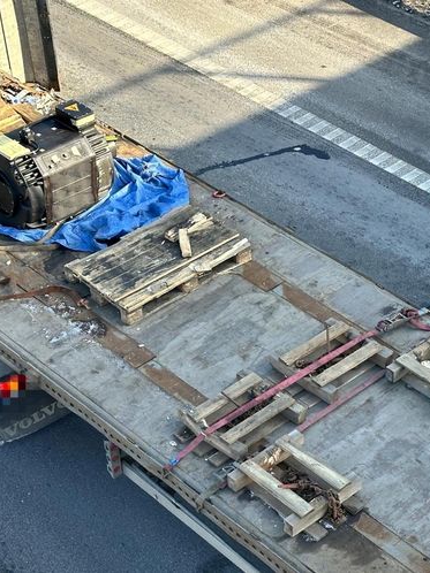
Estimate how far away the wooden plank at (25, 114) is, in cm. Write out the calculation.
Opposite edges: (11, 106), (42, 116)
Physical size ≈ 33.9 cm
Size in pixels = √((42 - 11)² + (116 - 106)²) = 33 px
Focal length ≈ 1100 px
Distance = focal length · physical size / size in pixels = 1100 · 33.9 / 33 = 1130.0 cm
